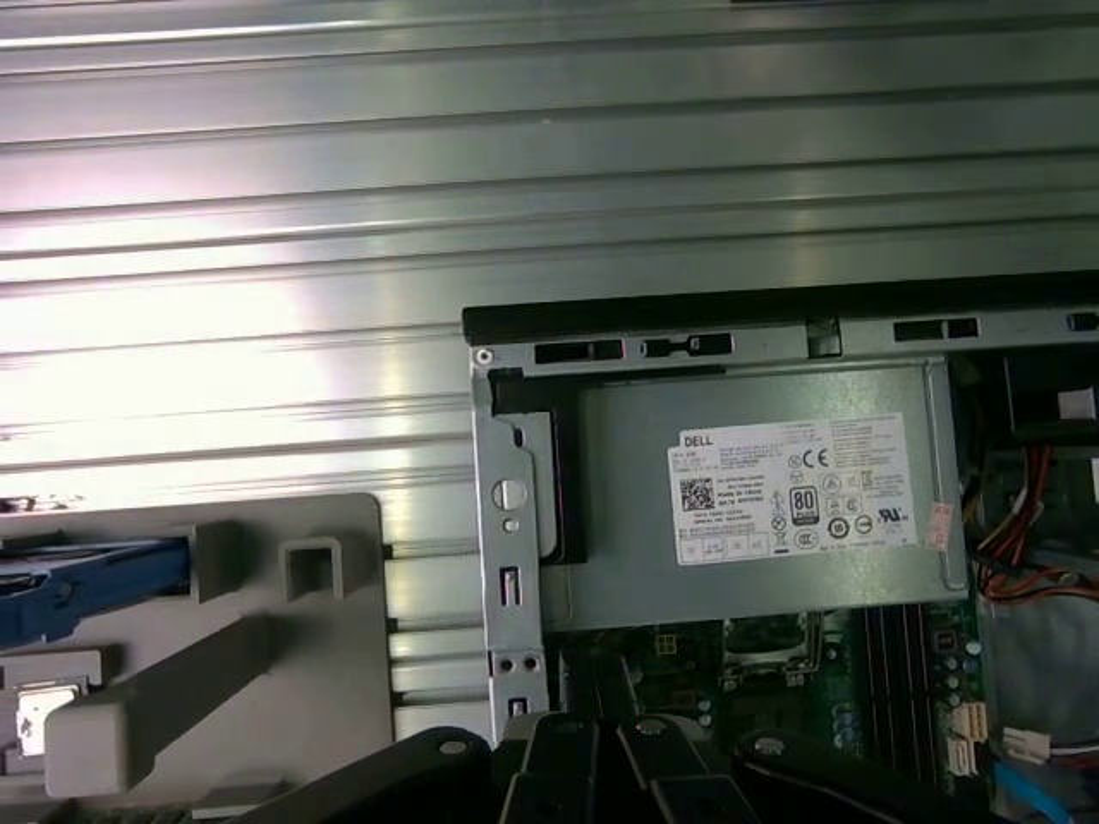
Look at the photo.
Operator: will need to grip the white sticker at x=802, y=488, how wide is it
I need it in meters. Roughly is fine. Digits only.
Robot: 0.04
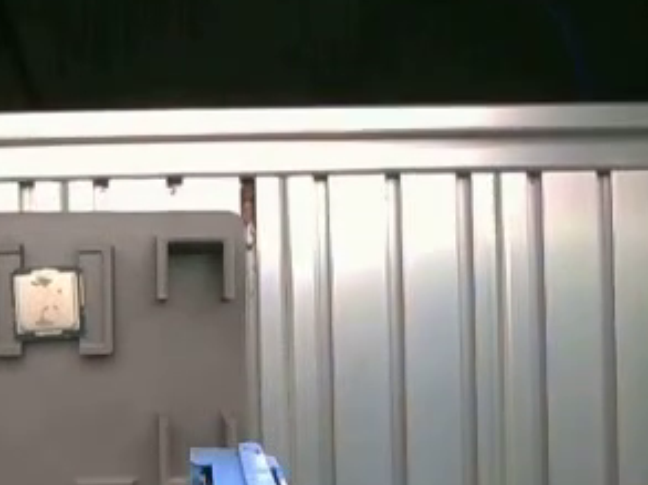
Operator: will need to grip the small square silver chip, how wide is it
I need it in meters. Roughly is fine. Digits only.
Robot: 0.03
